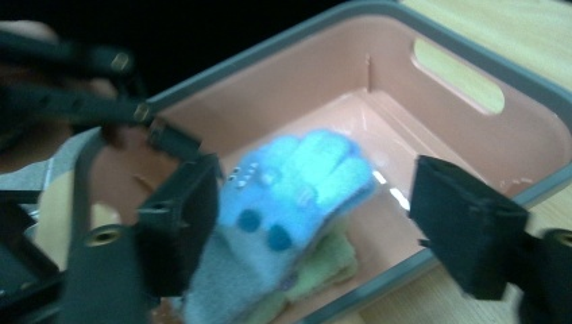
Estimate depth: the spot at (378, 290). 11.8 cm
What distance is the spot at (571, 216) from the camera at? 19.1 cm
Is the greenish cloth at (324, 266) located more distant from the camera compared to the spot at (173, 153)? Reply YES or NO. YES
